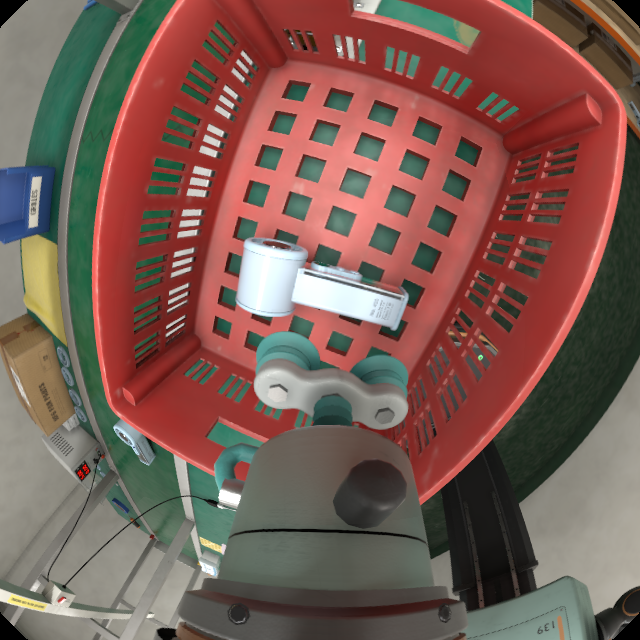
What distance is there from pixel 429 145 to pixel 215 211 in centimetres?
24.0

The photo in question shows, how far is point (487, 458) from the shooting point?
25.60 inches

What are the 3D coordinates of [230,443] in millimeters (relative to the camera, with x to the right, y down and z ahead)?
(-164, 226, 422)

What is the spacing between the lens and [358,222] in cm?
24.8

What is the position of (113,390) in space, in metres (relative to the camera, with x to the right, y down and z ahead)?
(-0.195, 0.067, 0.187)

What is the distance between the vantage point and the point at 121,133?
0.099 metres

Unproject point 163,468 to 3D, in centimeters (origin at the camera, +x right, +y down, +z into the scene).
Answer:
(-41.8, 39.7, 53.1)

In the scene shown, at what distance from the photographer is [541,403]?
1082 millimetres

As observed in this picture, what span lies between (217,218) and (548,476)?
2383mm

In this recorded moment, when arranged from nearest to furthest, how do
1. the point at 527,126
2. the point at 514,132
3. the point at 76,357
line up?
the point at 527,126 → the point at 514,132 → the point at 76,357

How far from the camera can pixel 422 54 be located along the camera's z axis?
0.390 feet

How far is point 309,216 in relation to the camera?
0.253m

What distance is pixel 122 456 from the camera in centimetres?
58.4

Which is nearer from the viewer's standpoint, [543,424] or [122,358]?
[122,358]

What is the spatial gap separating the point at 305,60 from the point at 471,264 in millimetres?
287

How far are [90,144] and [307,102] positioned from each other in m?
0.402

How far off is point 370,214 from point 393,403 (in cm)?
19.7

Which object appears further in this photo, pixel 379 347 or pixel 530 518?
pixel 530 518

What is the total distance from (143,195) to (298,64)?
219 millimetres

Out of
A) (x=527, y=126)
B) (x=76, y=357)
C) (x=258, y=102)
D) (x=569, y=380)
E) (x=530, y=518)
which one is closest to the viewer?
(x=527, y=126)

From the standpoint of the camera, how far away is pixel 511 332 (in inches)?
5.64

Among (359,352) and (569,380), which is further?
(569,380)

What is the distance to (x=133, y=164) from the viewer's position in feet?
0.405
